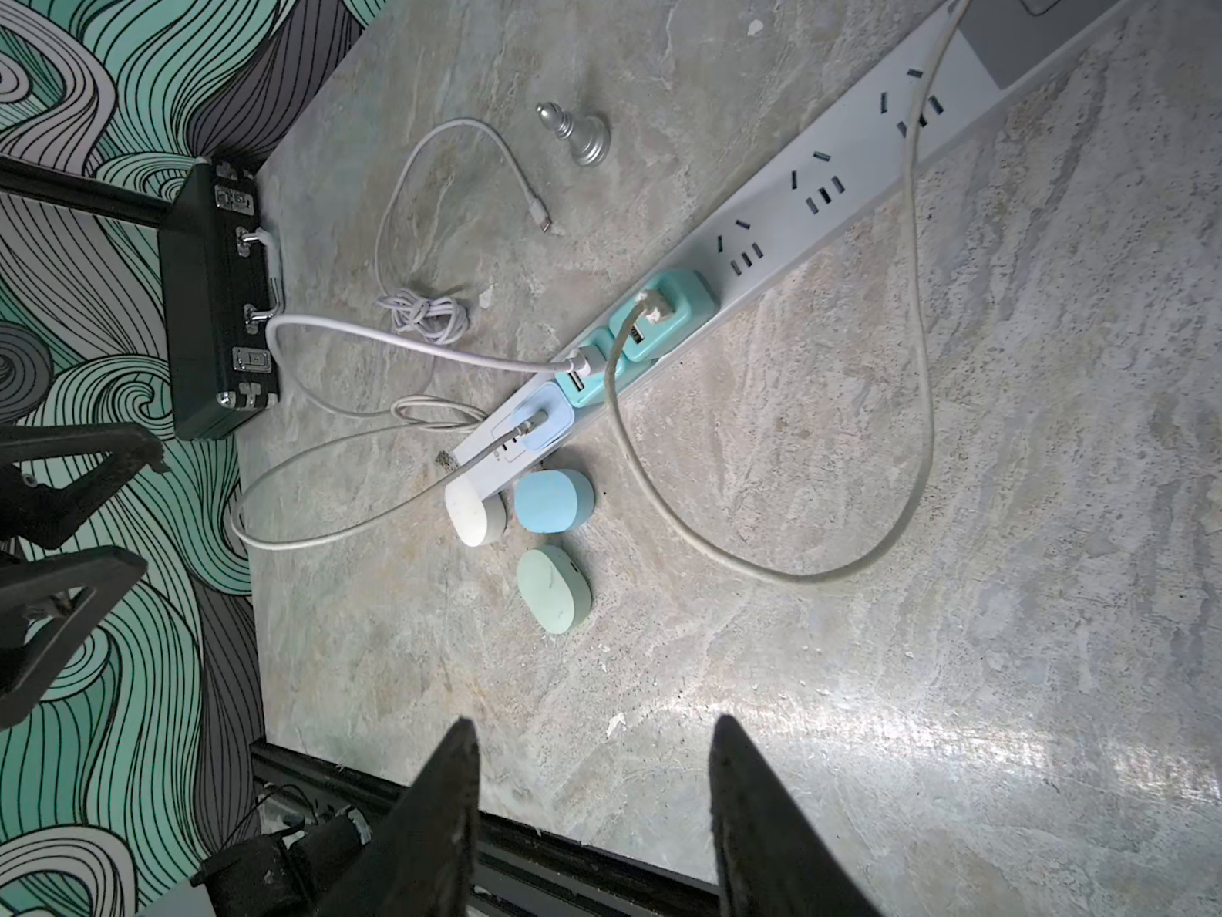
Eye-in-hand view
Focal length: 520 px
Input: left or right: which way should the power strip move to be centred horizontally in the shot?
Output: left
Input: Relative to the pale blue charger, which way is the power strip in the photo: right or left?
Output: right
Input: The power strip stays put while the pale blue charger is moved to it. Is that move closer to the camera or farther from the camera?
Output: closer
